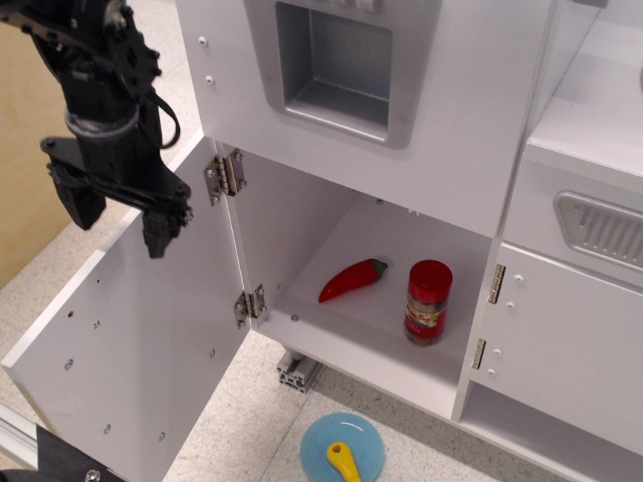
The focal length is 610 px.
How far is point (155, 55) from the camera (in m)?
0.34
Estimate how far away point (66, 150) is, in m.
0.38
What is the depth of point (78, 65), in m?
0.31
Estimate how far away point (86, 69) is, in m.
0.31
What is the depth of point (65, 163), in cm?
39.1
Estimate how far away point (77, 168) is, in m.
0.38
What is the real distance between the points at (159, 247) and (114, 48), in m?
0.15
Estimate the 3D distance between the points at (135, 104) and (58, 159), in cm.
8.3
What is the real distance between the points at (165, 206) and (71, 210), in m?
0.08
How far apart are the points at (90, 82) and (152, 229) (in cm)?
10.7
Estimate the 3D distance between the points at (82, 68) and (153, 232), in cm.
11.5
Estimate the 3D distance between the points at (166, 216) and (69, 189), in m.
0.07
